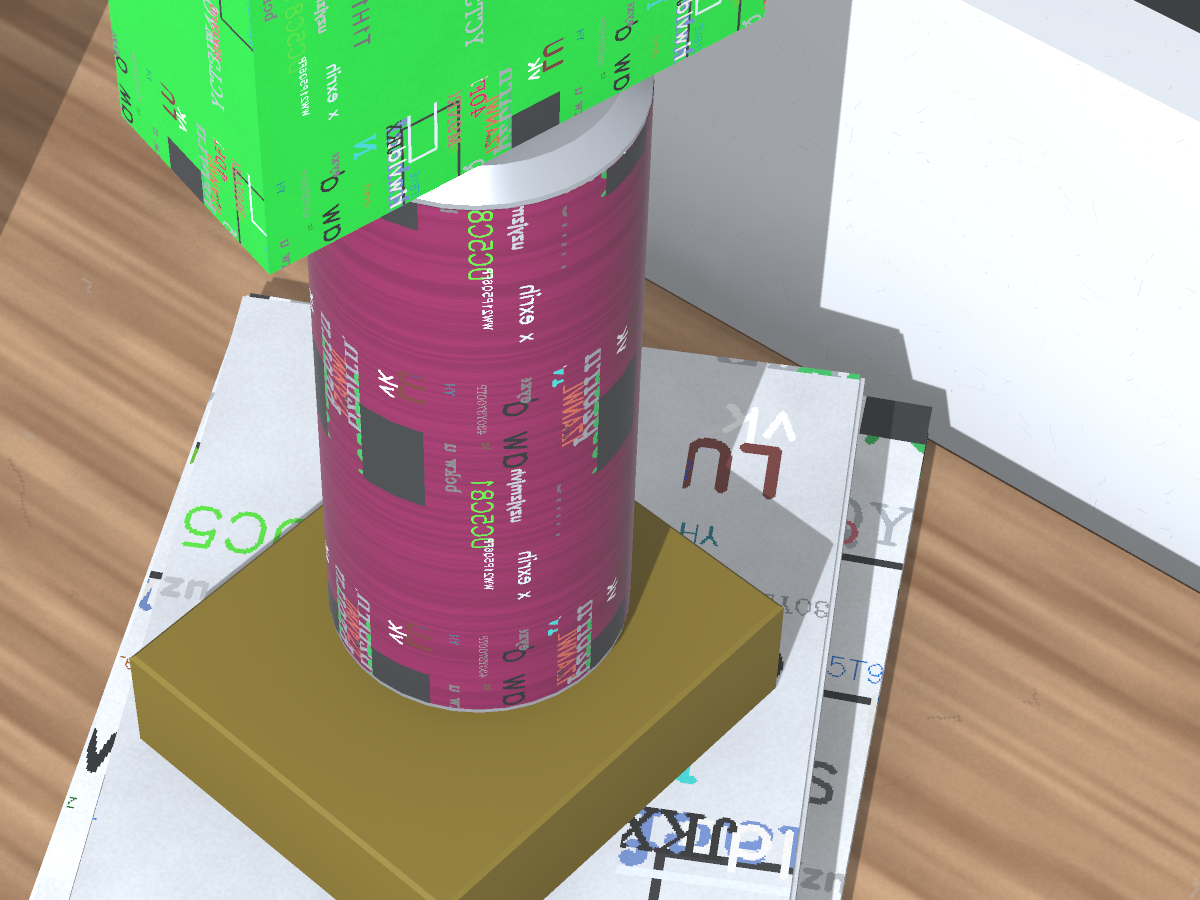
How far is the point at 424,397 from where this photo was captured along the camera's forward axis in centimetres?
54.2

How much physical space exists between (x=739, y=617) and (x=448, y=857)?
0.234 feet

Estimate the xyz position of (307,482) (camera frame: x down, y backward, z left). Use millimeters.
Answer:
(6, -675, 56)

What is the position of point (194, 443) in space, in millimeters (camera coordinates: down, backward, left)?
(-1, -713, 82)

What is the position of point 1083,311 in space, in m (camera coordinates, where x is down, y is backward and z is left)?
(-0.027, -0.694, -0.095)

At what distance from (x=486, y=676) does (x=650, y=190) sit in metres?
0.189

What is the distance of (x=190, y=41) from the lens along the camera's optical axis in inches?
18.70

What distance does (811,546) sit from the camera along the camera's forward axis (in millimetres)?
668

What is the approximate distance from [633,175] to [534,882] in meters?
0.144

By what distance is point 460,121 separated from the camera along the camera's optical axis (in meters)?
0.496

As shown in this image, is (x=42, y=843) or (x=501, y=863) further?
(x=42, y=843)

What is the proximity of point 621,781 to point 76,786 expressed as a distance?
0.111 metres

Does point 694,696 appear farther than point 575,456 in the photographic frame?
Yes

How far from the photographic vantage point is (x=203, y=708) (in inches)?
23.98

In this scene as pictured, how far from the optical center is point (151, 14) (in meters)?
0.482

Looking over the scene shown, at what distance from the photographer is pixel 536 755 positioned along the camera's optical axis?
0.604m

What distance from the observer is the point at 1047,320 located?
27.66 inches

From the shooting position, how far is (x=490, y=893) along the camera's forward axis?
59.6 cm

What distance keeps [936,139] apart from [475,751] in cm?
16.5

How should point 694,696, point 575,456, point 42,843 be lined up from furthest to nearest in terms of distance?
point 42,843 > point 694,696 > point 575,456

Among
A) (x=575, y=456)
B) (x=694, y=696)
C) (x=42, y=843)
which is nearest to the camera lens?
(x=575, y=456)

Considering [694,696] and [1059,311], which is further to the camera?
[1059,311]

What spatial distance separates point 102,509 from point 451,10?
258mm
